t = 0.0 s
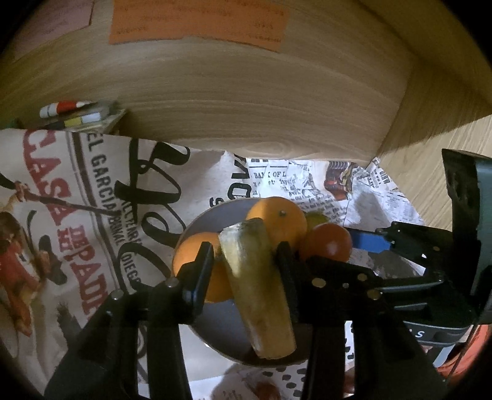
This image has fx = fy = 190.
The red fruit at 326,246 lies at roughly 13.8 centimeters from the camera.
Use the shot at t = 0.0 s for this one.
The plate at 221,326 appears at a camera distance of 13.5 centimeters.
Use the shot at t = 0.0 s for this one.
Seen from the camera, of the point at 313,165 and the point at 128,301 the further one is the point at 313,165.
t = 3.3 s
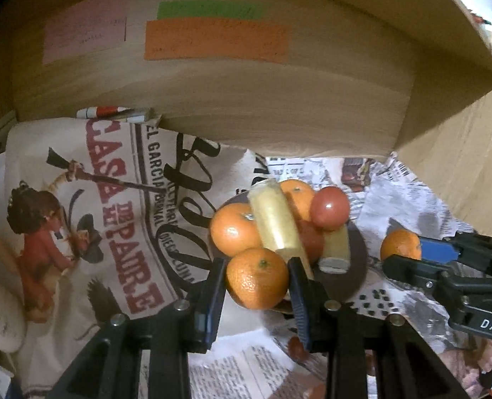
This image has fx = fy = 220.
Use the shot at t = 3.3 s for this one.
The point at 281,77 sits 29.7 centimeters from the camera.
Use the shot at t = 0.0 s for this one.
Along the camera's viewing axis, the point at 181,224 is 21.2 centimeters out.
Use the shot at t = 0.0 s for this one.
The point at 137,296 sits 7.0 centimeters from the camera.
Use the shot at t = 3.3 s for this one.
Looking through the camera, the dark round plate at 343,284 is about 20.5 centimeters away.
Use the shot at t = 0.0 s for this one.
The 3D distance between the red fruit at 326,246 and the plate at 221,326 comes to 11.2 centimeters.
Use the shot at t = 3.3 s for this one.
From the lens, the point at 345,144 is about 40.2 centimeters away.
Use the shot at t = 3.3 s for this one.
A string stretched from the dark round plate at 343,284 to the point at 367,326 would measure 16.0 centimeters.
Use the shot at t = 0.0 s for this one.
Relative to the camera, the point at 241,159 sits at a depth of 27.0 centimeters.
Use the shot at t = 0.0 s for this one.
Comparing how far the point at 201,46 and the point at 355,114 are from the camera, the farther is the point at 355,114.
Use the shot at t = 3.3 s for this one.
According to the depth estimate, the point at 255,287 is 9.6 centimeters from the camera.
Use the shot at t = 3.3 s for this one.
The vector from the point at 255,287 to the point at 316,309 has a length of 3.3 centimeters.
